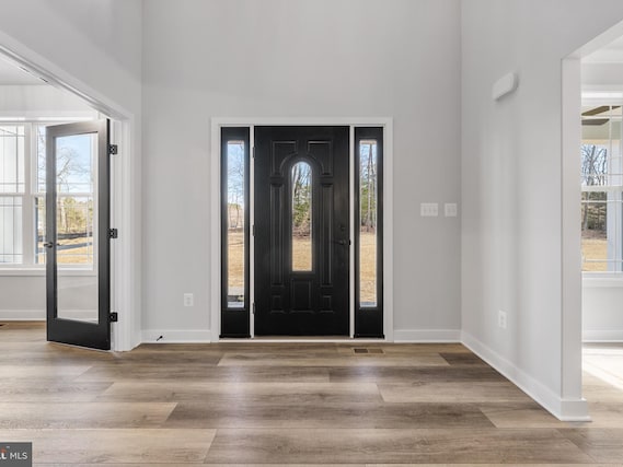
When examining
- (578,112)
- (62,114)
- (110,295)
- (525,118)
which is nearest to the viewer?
(578,112)

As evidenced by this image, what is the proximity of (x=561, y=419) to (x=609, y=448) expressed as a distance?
0.31 m

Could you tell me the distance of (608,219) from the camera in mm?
4143

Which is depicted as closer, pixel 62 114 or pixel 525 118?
pixel 525 118

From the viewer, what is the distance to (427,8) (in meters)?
3.92

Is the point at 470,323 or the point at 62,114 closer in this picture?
the point at 470,323

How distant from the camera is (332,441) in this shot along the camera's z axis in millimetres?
2105

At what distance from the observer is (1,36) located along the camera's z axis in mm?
2041

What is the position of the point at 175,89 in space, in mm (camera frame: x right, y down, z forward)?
(-1309, -1392, 3902)

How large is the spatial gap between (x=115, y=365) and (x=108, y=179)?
5.28 ft

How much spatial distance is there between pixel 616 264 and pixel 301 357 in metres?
3.32

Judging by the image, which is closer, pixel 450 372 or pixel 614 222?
pixel 450 372

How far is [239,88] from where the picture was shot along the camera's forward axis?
392cm

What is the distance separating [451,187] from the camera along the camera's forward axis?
12.9 ft

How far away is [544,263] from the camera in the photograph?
8.44 ft

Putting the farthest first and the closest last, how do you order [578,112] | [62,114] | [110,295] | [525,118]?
1. [62,114]
2. [110,295]
3. [525,118]
4. [578,112]

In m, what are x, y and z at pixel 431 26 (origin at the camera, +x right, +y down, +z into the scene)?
(1.16, -1.99, 3.92)

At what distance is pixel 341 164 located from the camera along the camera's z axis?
3.99 m

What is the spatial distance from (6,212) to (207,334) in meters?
3.19

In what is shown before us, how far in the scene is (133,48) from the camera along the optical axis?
369cm

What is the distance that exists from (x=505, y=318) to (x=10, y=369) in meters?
3.86

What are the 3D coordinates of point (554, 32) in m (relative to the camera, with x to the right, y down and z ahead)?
(1.45, -1.20, 2.44)

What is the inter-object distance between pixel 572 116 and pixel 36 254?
5.59 meters
